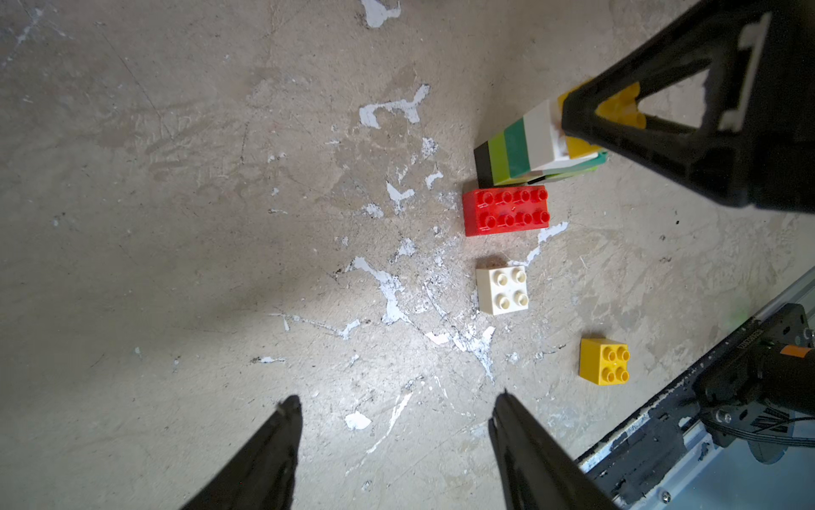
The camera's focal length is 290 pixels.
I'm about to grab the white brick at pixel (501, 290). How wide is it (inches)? Approximately 1.5 in
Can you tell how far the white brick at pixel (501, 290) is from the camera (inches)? Approximately 8.3 in
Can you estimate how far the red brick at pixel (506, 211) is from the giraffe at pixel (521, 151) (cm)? Approximately 4.7 cm
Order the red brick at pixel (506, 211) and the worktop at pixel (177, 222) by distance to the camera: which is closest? The worktop
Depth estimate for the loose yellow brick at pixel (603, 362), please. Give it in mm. Approximately 239 mm
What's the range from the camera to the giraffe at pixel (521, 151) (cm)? Approximately 18.0 cm
